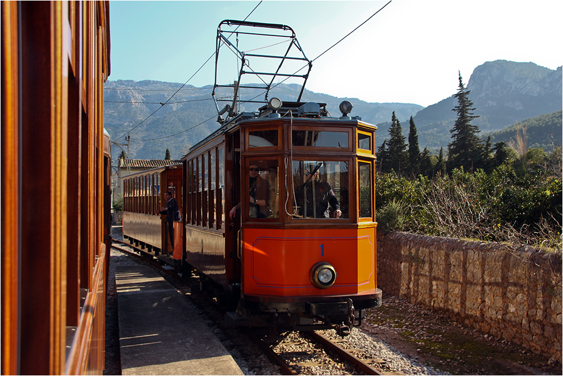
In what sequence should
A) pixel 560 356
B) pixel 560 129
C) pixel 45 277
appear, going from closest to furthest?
pixel 45 277 < pixel 560 356 < pixel 560 129

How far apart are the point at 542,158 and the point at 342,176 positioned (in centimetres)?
2344

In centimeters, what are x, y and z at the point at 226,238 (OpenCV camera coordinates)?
(-82, 75, 683)

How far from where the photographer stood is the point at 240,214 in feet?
21.4

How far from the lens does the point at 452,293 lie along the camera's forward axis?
7555 millimetres

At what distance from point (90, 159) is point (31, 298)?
5.65ft

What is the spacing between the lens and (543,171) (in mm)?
11164

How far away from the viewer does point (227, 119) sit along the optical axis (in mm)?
8664

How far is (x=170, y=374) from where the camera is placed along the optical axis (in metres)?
4.97

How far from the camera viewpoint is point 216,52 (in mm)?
9828

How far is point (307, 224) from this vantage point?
5.93 metres

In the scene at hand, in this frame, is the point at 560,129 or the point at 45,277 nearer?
the point at 45,277

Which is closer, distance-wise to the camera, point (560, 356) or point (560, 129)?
point (560, 356)

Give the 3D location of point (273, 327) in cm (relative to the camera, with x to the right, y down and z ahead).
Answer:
(-11, 192, 630)

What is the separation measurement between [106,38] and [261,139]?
2628 millimetres

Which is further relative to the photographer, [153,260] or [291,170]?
[153,260]

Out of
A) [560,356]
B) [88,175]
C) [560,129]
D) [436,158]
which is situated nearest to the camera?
[88,175]

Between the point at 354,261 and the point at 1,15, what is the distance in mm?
5516

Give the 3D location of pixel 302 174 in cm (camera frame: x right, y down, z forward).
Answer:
(27, -17, 596)

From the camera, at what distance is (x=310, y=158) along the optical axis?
597 cm

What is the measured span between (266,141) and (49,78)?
5.03 m

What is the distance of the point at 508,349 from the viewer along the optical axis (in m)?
6.05

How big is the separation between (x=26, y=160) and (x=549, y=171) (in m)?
11.2
